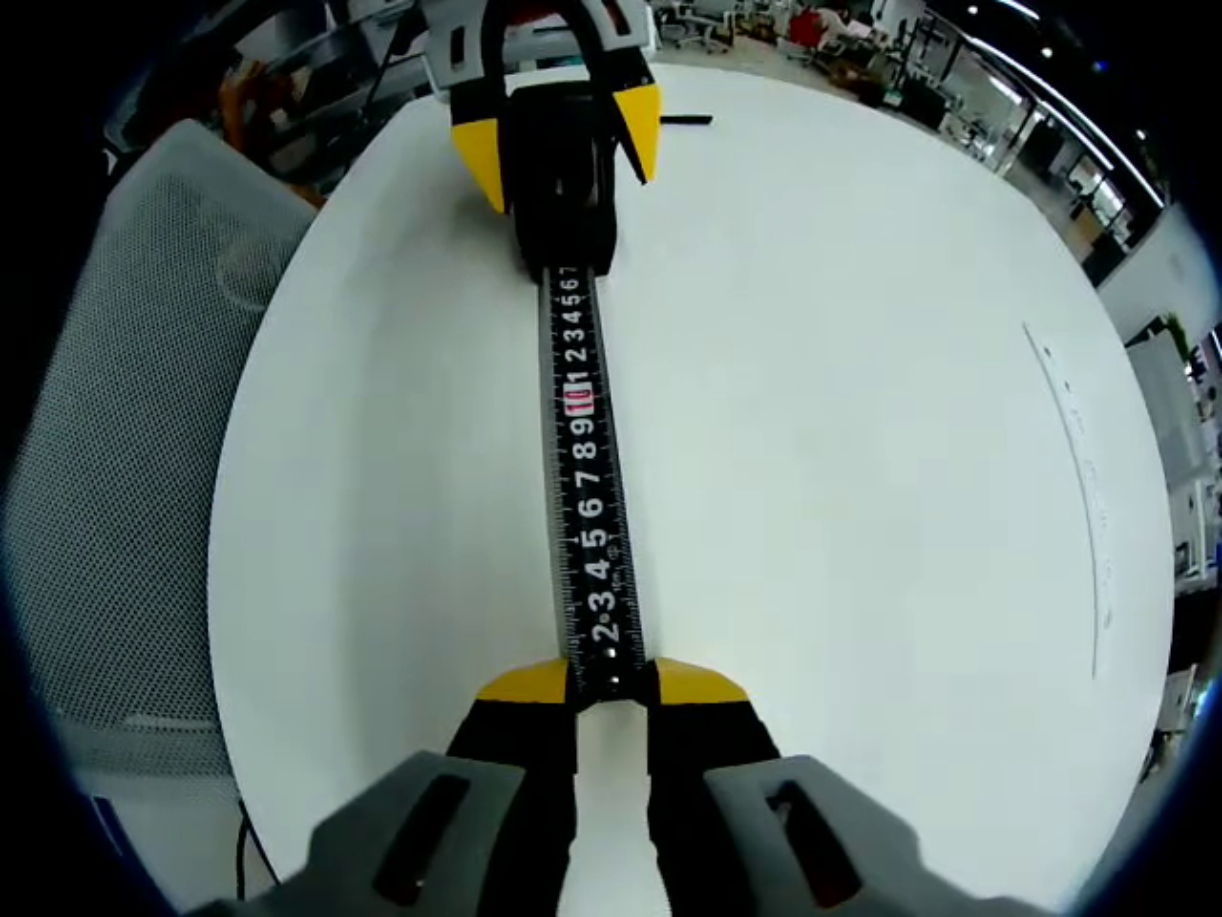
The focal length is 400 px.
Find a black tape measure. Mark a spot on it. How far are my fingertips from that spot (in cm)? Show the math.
Where the fingertips would meet: pixel (628, 657), depth ≈ 12.5 cm
Black tape measure: pixel (592, 545), depth ≈ 12.6 cm
Forward = object depth - fingertip depth = 12.6 - 12.5 = 0.1 cm
Right of the fingertips ≈ -1.2 cm
Down from the fingertips ≈ -3.9 cm
Straight-line distance = √(forward² + right² + down²) = √(0.1² + (-1.2)² + (-3.9)²) = 4.1 cm
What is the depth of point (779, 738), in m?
0.115
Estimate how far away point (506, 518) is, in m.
0.140
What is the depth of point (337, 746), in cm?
10.9
